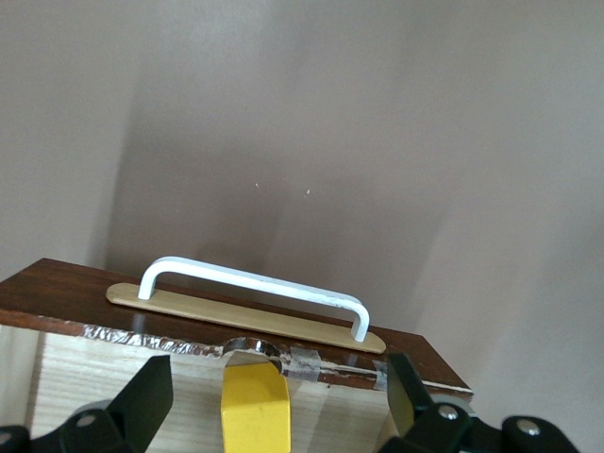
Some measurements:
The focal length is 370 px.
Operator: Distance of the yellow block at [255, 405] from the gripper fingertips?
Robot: About 0.116 m straight-line.
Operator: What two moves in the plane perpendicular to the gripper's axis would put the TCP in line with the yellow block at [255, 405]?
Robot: Move the gripper 0.023 m left and 0.076 m down.
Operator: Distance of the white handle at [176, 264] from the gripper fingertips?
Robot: About 0.111 m straight-line.
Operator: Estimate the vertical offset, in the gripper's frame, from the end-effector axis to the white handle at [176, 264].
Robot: Shift 0.027 m up.
